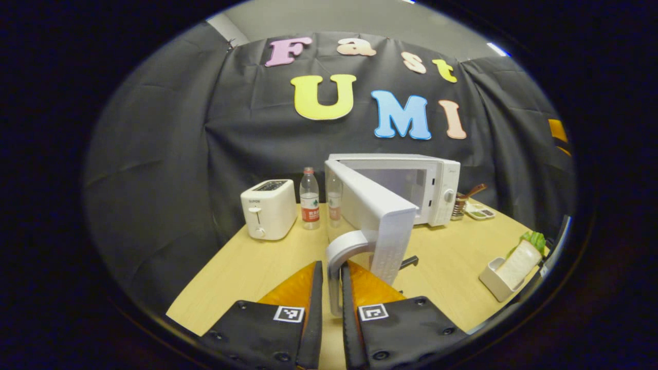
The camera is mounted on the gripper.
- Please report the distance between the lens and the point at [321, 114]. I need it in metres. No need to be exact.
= 0.75
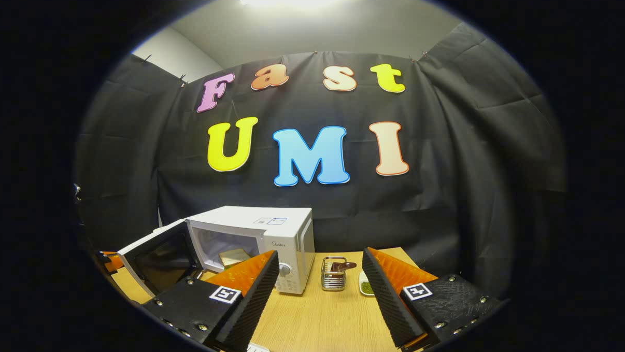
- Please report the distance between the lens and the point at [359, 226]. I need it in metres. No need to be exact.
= 0.69
